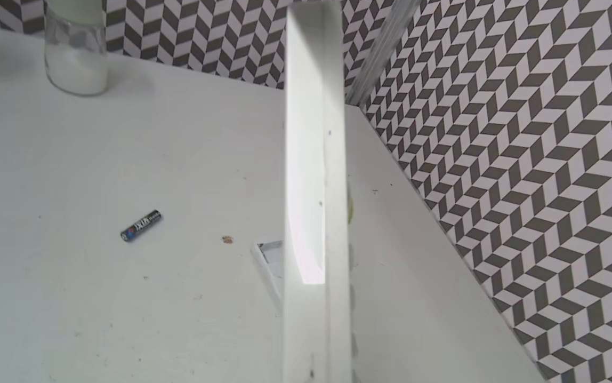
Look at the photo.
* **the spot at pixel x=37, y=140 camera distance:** 0.381 m
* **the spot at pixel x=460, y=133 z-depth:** 0.609 m
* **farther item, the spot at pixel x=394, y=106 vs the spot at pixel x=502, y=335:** The spot at pixel x=394, y=106
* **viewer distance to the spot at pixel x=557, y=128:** 0.485 m
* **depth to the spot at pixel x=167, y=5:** 0.582 m
